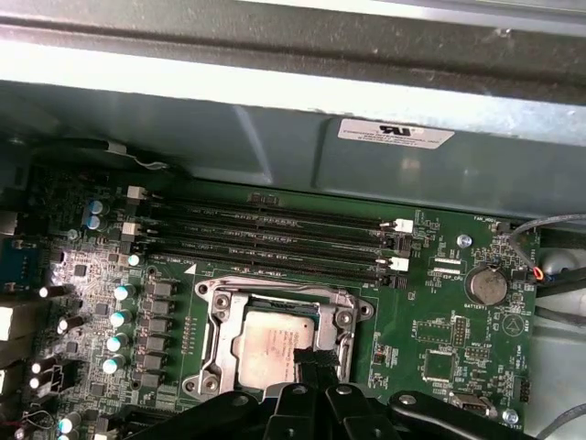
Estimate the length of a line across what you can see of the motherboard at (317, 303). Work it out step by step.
Physical size ≈ 28.6 cm
Edges: (22, 303), (534, 303)
Apparent size = 534 - 22 = 512 px
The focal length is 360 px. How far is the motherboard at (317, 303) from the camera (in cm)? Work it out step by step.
Distance from the camera = focal length × physical size / apparent size = 360 × 28.6 / 512 = 20.1 cm
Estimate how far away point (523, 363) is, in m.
0.20
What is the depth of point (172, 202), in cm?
21.3
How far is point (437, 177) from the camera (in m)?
0.15
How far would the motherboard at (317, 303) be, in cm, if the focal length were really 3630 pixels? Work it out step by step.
Distance from the camera = focal length × physical size / apparent size = 3630 × 28.6 / 512 = 202.8 cm
